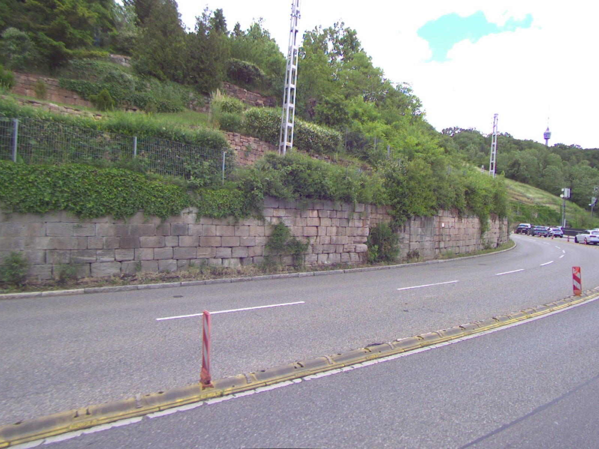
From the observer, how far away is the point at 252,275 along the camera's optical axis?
10.6 meters

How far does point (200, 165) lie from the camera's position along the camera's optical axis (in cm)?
1006

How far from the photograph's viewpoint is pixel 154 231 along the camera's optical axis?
9.41m

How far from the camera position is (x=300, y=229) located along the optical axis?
40.3 ft

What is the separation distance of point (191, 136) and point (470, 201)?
15.9 m

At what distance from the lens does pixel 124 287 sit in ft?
28.0

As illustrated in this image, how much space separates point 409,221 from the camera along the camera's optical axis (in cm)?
1632

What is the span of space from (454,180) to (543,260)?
560cm

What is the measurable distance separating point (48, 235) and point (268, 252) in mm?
5759

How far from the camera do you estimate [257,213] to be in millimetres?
11247

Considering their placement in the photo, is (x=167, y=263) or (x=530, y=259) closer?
(x=167, y=263)

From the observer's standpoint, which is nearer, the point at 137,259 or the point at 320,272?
the point at 137,259

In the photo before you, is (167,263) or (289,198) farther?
(289,198)

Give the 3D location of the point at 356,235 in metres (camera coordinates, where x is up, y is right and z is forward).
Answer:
(-0.40, 2.12, 13.92)

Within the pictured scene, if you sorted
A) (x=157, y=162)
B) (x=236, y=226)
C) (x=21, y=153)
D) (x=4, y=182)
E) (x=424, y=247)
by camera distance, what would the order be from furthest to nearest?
(x=424, y=247) → (x=236, y=226) → (x=157, y=162) → (x=21, y=153) → (x=4, y=182)

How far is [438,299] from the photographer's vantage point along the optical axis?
8.01 m

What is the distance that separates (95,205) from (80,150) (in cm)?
154

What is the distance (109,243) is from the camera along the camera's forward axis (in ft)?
29.0

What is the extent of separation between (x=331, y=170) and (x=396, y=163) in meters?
4.43

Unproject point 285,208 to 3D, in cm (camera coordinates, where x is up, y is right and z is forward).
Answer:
(48, -48, 1195)

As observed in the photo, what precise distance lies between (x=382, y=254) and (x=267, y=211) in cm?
562

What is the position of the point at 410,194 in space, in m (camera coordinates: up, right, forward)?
(1.24, 4.85, 16.32)

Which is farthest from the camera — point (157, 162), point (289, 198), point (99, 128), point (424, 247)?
point (424, 247)
